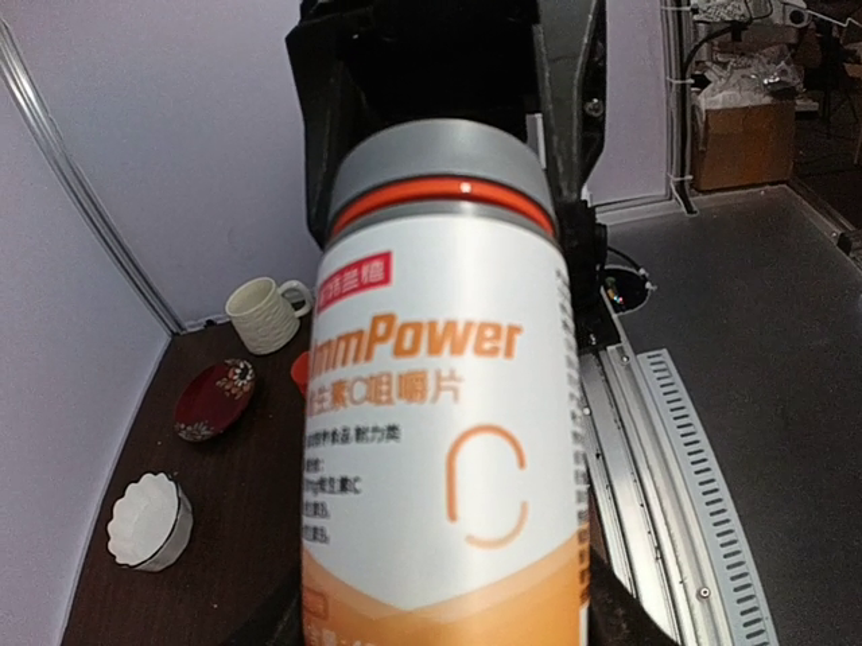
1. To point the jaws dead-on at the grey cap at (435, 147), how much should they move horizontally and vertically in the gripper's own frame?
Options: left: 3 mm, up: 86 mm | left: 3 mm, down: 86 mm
left: 3 mm, up: 86 mm
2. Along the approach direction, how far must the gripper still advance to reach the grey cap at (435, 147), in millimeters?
20 mm
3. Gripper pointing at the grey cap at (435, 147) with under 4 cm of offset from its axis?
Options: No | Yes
No
